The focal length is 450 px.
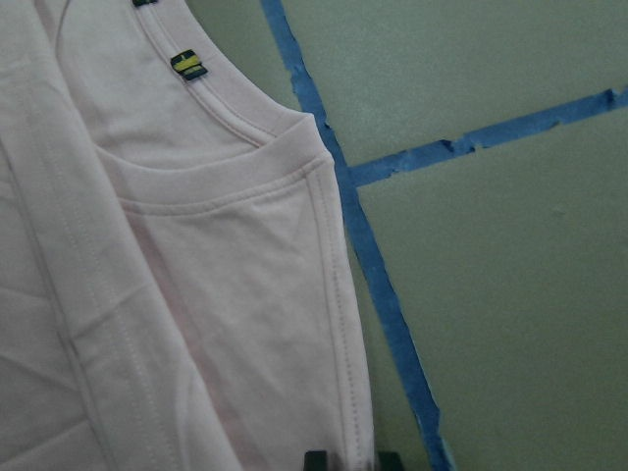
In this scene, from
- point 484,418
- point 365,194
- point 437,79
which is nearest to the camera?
point 484,418

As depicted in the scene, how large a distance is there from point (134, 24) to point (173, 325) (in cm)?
15.1

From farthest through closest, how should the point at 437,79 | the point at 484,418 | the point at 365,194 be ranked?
the point at 437,79 → the point at 365,194 → the point at 484,418

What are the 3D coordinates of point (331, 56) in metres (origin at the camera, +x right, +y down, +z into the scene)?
(0.007, -0.083, 0.213)

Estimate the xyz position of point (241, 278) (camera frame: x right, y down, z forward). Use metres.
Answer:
(-0.028, 0.017, 0.175)

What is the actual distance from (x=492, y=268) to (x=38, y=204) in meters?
0.185

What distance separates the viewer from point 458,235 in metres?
0.179

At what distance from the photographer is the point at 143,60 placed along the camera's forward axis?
0.214 metres

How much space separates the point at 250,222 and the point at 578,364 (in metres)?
0.132

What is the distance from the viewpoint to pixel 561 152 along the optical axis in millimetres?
191

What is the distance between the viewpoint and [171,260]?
17.8cm

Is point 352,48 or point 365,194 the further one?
point 352,48

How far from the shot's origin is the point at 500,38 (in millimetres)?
215

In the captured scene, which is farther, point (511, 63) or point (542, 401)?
point (511, 63)

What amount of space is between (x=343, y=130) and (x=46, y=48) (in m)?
0.148

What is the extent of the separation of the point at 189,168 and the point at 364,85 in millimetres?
87

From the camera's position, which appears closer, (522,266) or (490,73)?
(522,266)

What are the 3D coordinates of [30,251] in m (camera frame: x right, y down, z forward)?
(-0.114, 0.007, 0.181)

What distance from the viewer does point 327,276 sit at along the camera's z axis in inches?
6.85

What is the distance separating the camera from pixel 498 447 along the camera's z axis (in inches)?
6.00

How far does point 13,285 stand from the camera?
0.578 feet

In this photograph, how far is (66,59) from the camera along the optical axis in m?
0.217

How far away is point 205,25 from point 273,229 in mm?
115
